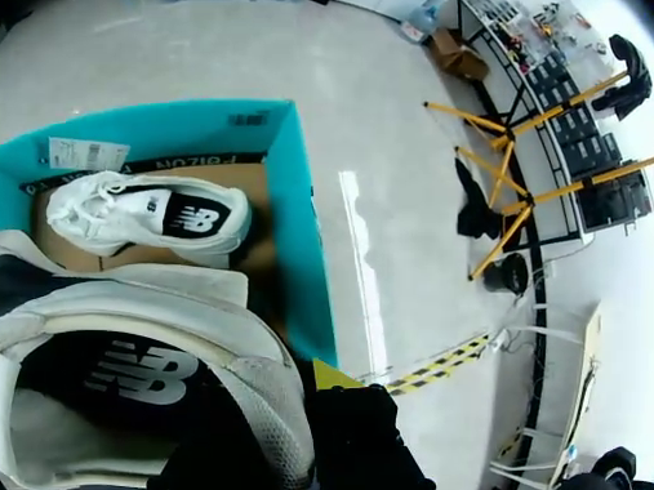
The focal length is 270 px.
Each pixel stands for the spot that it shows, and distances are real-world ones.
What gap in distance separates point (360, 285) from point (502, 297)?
1315 mm

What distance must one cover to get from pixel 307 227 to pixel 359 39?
7.199 feet

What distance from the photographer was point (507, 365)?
5.676ft

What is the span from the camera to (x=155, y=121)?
22.6 centimetres

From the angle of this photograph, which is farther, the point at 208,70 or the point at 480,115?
the point at 480,115

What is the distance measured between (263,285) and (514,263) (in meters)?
1.724

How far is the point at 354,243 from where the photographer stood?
1.338 m

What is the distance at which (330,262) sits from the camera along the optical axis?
127.3 centimetres

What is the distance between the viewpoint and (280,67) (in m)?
1.369

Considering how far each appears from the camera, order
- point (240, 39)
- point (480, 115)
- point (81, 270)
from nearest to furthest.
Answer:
point (81, 270)
point (240, 39)
point (480, 115)

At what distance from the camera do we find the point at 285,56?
1.406 meters

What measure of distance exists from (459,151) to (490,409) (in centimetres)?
201.0

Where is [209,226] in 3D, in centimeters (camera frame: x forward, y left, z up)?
(30.2, 13.8, 2.4)

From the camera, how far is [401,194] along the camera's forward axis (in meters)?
1.516

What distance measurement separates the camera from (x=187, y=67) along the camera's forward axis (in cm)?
114.2

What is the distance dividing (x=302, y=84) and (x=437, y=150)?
1.001 meters

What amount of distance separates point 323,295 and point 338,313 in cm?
104.1

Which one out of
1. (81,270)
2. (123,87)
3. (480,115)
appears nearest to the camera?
(81,270)

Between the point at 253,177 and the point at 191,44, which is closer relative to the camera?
the point at 253,177

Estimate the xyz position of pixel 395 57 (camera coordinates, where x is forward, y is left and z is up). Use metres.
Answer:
(1.814, -0.605, 1.539)

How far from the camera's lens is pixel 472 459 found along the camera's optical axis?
1471 millimetres

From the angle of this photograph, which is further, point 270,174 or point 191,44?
point 191,44

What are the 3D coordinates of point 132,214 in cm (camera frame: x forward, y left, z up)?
(22.5, 19.5, 3.4)
